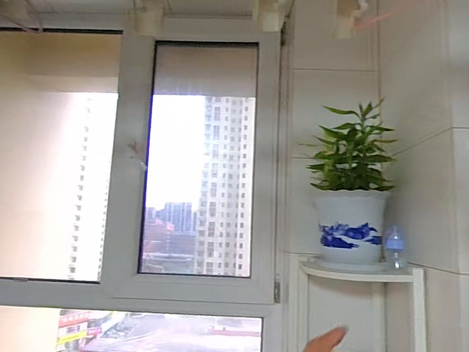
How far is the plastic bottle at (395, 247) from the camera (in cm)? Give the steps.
Opposite edges: (394, 225), (394, 268)
Real size ≈ 10.6 cm
Apparent size = 268 − 225 = 43 px
Focal length ≈ 360 px
Distance from the camera = focal length × real size ÷ apparent size = 360 × 10.6 ÷ 43 = 88.7 cm
